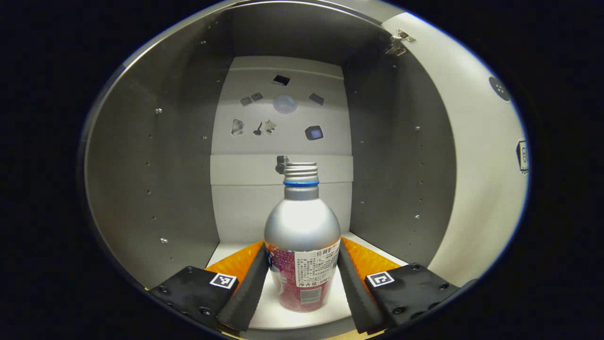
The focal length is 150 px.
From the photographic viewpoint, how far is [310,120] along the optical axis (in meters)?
0.383

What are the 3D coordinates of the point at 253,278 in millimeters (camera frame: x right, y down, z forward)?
(-32, 83, 75)

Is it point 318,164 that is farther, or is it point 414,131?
point 318,164

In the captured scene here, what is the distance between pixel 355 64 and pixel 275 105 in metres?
0.290

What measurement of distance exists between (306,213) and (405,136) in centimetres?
24.5

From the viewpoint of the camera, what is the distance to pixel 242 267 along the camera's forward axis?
0.085 meters

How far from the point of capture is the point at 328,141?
0.390m

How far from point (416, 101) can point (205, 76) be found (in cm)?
40.1

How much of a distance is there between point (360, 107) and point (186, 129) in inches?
15.75

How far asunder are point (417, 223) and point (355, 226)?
203mm

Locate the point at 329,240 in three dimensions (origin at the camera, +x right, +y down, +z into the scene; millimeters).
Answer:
(21, 56, 98)

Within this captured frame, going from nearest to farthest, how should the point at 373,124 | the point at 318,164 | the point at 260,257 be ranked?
1. the point at 260,257
2. the point at 373,124
3. the point at 318,164

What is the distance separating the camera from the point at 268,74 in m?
0.358

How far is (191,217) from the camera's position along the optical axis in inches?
7.75

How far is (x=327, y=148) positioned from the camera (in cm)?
38.8

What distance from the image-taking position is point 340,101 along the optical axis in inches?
15.98

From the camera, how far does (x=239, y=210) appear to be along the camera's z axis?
0.322 m

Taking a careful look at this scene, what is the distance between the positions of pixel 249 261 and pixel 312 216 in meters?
0.066

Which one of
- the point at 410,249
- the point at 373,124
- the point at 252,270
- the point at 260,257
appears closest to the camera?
the point at 252,270

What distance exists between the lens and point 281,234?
98 mm

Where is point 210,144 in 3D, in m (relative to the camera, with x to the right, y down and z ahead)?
(-0.213, -0.075, 0.307)

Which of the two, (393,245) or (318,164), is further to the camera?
(318,164)
